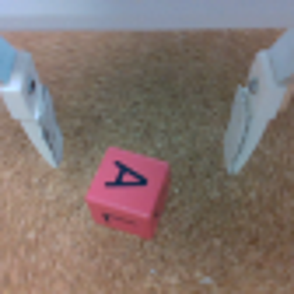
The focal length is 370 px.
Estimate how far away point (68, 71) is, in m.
0.280
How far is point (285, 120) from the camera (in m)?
0.252
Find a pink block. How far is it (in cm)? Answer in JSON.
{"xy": [127, 190], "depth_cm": 18.5}
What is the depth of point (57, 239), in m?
0.213
